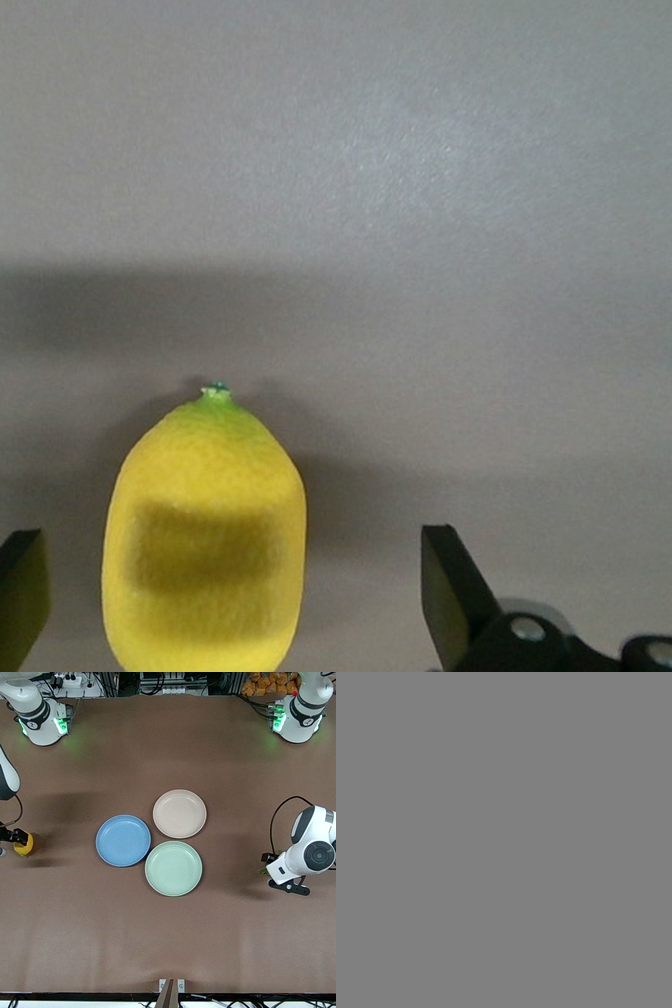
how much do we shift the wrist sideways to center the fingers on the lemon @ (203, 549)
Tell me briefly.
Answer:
Best guess: 0.8 cm left.
